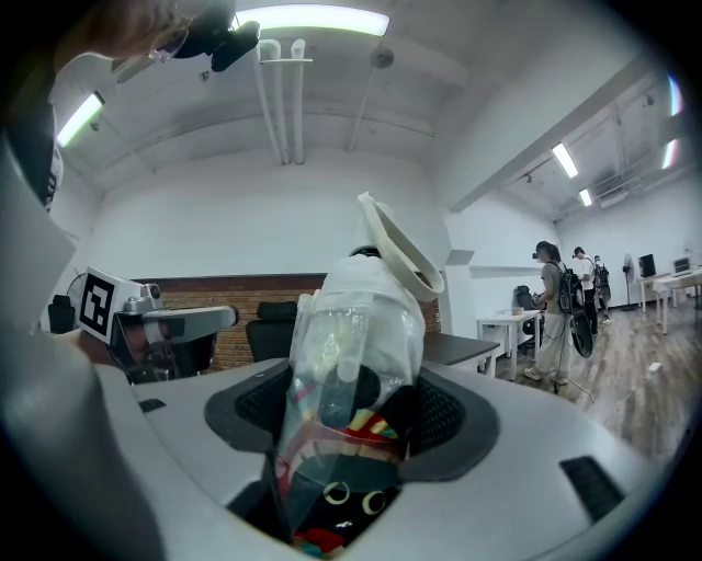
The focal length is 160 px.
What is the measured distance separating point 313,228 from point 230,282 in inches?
41.10

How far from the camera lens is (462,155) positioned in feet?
4.596

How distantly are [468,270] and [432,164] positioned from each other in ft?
5.007

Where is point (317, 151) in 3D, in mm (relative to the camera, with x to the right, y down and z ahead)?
(-424, -1696, 1855)

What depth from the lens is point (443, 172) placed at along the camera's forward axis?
1.745 m

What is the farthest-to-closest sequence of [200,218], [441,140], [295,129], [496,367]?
[441,140]
[200,218]
[295,129]
[496,367]

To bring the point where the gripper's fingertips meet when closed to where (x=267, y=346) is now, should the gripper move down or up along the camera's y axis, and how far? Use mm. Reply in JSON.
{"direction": "down", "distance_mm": 490}

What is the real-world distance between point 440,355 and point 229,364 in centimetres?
192.1

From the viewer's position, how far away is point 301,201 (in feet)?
5.525

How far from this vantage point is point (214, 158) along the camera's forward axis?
156.8 centimetres

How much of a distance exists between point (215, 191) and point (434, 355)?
2.681 metres

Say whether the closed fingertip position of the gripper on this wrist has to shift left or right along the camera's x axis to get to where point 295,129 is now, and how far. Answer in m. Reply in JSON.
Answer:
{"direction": "left", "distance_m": 0.532}

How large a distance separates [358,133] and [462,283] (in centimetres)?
227.7

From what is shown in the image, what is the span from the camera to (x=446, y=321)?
1805 millimetres

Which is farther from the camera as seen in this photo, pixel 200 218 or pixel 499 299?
pixel 499 299

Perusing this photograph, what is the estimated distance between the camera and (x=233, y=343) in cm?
144.8

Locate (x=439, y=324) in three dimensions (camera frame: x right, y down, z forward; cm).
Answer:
(112.0, 56.0, 190.1)

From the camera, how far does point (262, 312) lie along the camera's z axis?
1.267m

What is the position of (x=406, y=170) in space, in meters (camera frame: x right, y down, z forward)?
(0.815, -1.586, 2.077)

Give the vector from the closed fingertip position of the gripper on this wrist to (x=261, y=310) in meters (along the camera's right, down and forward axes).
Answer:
(-0.716, 0.197, 1.156)

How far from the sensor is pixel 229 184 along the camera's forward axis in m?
1.555

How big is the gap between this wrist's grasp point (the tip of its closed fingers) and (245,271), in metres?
1.691

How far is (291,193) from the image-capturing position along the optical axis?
66.03 inches

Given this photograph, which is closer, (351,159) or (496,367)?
(496,367)

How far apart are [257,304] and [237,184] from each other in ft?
4.638

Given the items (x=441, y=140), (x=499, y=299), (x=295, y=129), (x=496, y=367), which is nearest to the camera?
(x=496, y=367)

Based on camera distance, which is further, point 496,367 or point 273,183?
point 273,183
